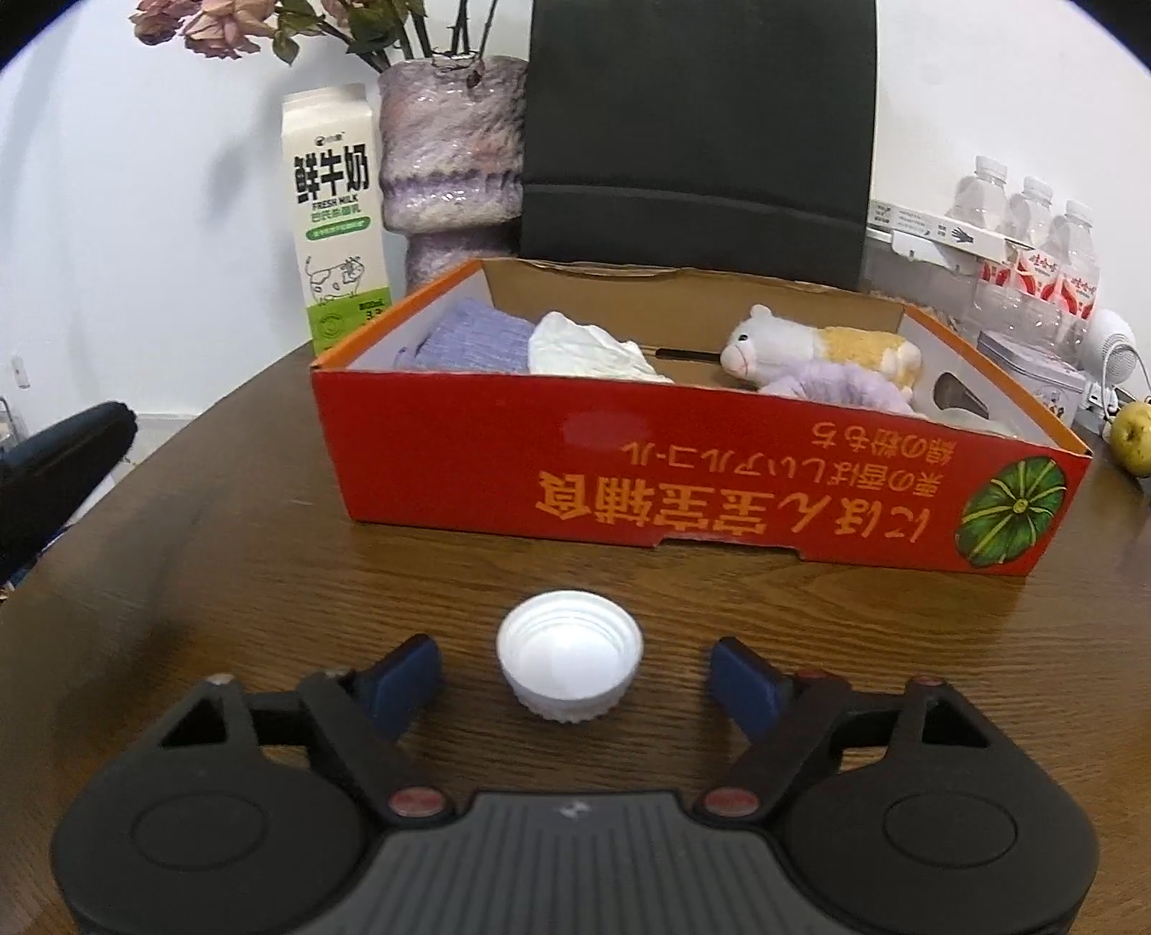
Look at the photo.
### Suppose the white cap @ (569, 651) gets packed so it sits right over the green fruit @ (1013, 511). In the photo, does the white cap @ (569, 651) move right or left?
A: right
B: left
A

### To avoid crossing, the arm entering from the image's left edge should take which object, the white cap @ (569, 651) or the green fruit @ (1013, 511)?
A: the white cap
B: the green fruit
A

